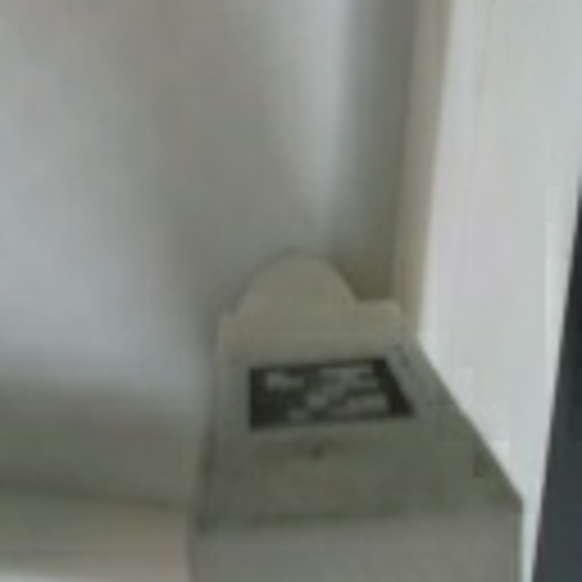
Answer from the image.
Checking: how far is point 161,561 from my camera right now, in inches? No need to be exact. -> ~5 inches.
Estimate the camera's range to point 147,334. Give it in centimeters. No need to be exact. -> ~15 centimeters.
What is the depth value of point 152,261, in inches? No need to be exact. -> ~6 inches.
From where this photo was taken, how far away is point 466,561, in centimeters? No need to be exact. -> ~6 centimeters.
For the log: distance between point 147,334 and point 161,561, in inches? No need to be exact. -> ~1 inch.
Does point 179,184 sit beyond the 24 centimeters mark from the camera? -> No.
